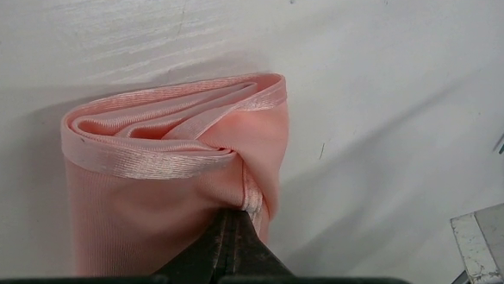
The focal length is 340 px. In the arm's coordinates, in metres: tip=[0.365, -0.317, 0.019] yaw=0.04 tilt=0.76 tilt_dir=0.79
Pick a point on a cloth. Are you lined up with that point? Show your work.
Cloth: pixel (162, 156)
Going straight down, the gripper lands at: (223, 208)
Error right in the image ≈ -0.034 m
Error up in the image ≈ 0.038 m
Image right, in the arm's axes = (cos(yaw), sin(yaw)) = (cos(0.04), sin(0.04)) = (0.999, 0.040)
Image up, in the arm's axes = (-sin(yaw), cos(yaw)) = (-0.040, 0.999)
Move = error right × image right + error up × image up = -0.034 × (0.999, 0.040) + 0.038 × (-0.040, 0.999) = (-0.035, 0.037) m
New position = tip + move = (0.365, -0.317) + (-0.035, 0.037) = (0.330, -0.280) m
Length of the move = √((-0.035)² + 0.037²) = 0.051 m
Lined up (within 0.02 m)? 0.051 ≥ 0.02, so no
